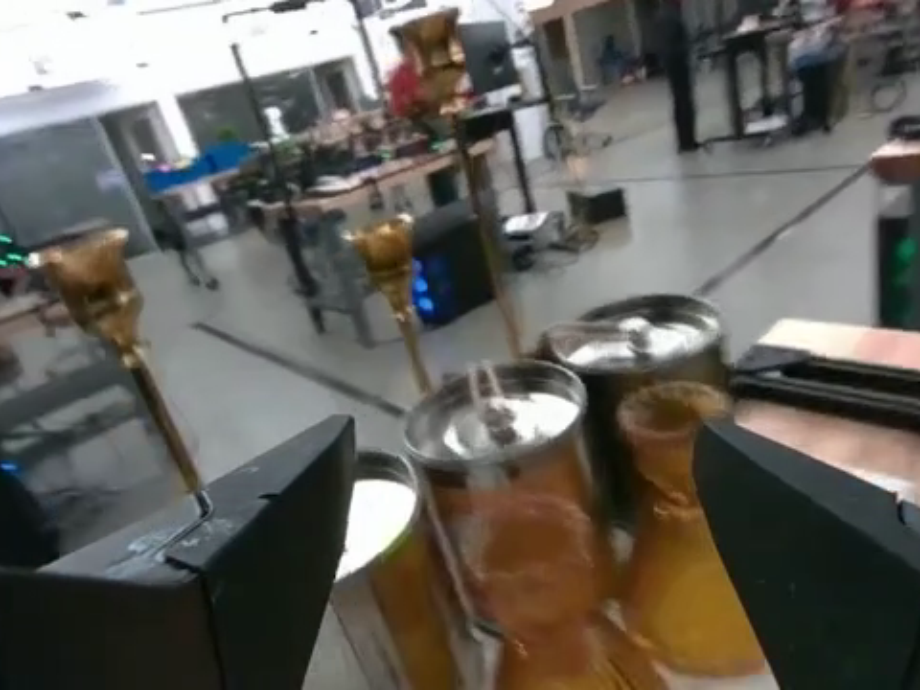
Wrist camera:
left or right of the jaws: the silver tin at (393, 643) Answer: Easy: left.
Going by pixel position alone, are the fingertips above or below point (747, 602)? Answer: The fingertips appear above point (747, 602) in the image.
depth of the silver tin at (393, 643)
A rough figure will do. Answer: Its depth is about 8 in.
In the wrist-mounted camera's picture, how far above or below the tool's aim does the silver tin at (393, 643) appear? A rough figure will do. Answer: That's 4 in down, gripper frame.
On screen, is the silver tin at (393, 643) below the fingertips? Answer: Yes.
